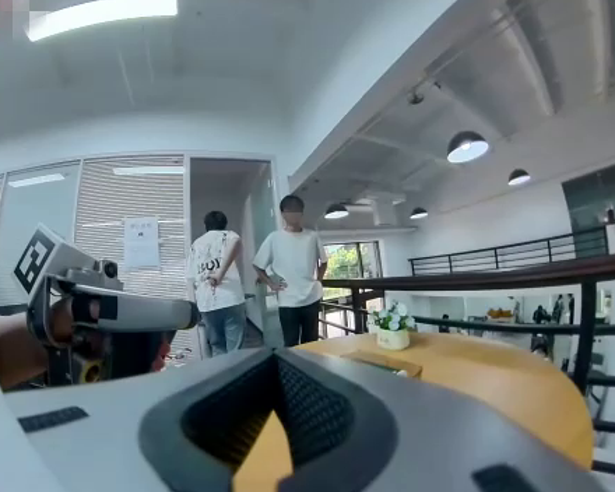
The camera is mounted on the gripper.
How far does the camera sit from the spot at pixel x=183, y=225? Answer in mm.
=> 1426
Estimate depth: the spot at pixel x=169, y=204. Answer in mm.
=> 1381
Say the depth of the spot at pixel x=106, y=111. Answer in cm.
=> 112.3
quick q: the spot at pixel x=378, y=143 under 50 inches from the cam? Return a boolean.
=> false
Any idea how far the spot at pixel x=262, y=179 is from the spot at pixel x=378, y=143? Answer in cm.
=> 232.2
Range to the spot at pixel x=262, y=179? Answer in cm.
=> 201.5
